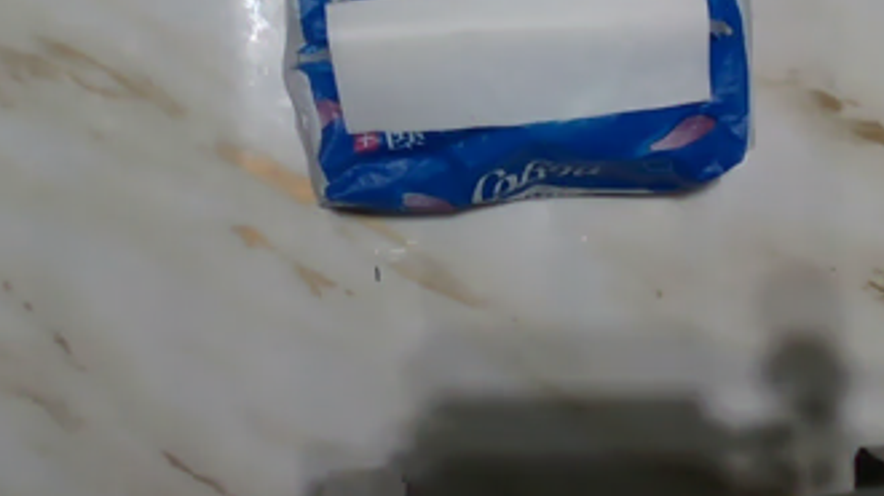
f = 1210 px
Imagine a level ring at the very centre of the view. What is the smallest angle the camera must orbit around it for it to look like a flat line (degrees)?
Approx. 86°
